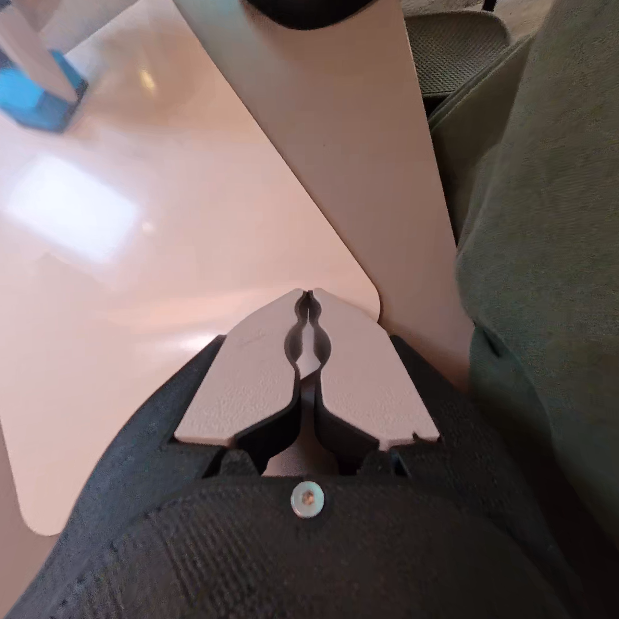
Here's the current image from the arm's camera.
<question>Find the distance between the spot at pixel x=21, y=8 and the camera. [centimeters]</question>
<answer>16.1</answer>
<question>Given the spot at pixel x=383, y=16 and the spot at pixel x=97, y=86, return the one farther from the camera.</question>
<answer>spot at pixel x=97, y=86</answer>
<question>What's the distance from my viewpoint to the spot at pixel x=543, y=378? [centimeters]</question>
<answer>9.1</answer>
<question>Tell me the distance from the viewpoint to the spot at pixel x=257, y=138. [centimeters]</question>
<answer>17.7</answer>
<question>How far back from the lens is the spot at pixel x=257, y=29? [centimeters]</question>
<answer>19.5</answer>
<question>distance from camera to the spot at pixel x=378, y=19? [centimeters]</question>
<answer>17.8</answer>
